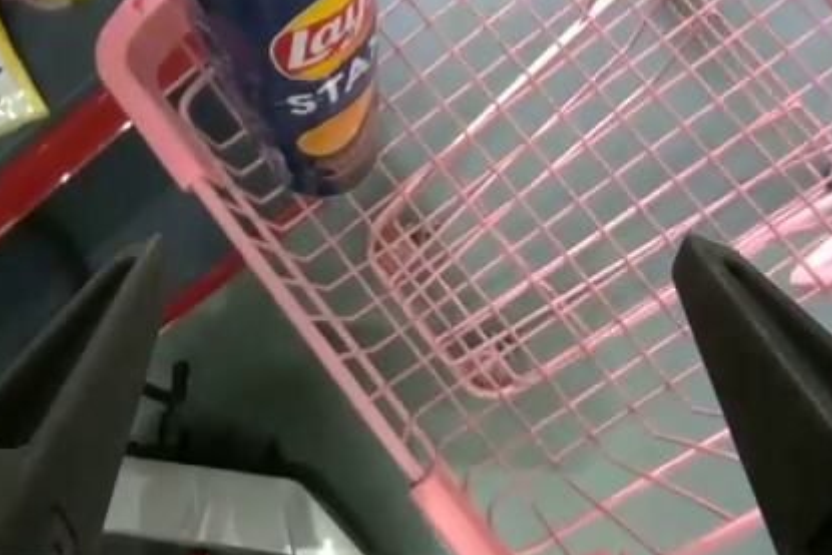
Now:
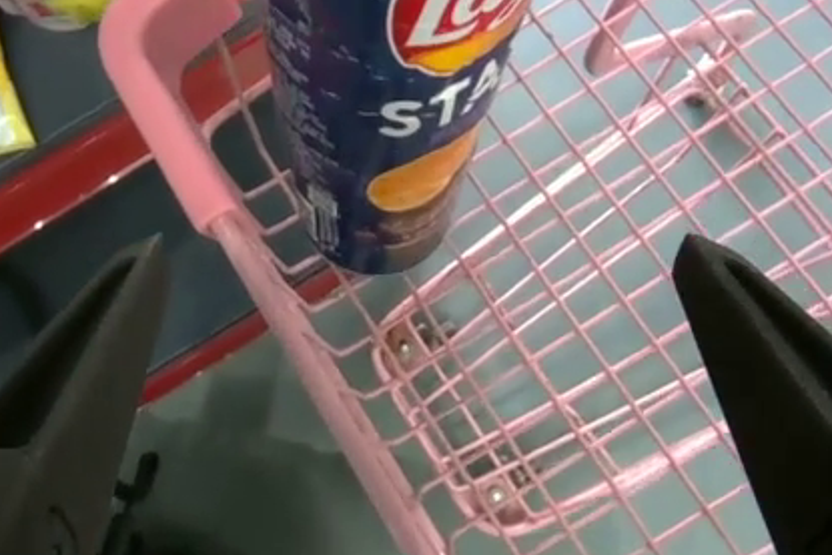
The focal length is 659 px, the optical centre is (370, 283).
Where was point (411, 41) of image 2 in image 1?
[291, 66]
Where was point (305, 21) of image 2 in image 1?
[225, 55]
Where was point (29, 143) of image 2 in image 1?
[43, 112]
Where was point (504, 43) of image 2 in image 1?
[362, 47]
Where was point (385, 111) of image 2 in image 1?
[290, 101]
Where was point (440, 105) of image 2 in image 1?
[325, 92]
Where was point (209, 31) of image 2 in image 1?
[172, 39]
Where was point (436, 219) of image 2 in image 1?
[357, 154]
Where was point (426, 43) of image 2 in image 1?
[300, 65]
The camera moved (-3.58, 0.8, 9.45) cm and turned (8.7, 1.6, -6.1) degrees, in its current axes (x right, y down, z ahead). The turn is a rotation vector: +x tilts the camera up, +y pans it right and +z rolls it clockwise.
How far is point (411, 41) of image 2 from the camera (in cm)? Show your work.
Same point in image 1: (291, 66)
Lens distortion: small
With the camera's turn undone = (291, 66) rotated by (-8.7, -1.6, 6.1) degrees = (293, 164)
Parallax in y = 164 − 41 = 123 px
Pixels from centre = 164 − 283 = -119 px
Depth = (focal length × move down − pixels from centre × move ahead) ÷ parallax = (659 × 0.8 − (-119) × 9.45) ÷ 123 = (527.2 − (-1124.55)) ÷ 123 = 1651.75 ÷ 123 = 13.4 cm
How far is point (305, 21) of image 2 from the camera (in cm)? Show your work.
Same point in image 1: (225, 55)
Lens distortion: small
With the camera's turn undone = (225, 55) rotated by (-8.7, -1.6, 6.1) degrees = (231, 147)
Parallax in y = 147 − 21 = 126 px
Pixels from centre = 147 − 283 = -136 px
Depth = (focal length × move down − pixels from centre × move ahead) ÷ parallax = (659 × 0.8 − (-136) × 9.45) ÷ 126 = (527.2 − (-1285.2)) ÷ 126 = 1812.4 ÷ 126 = 14.4 cm
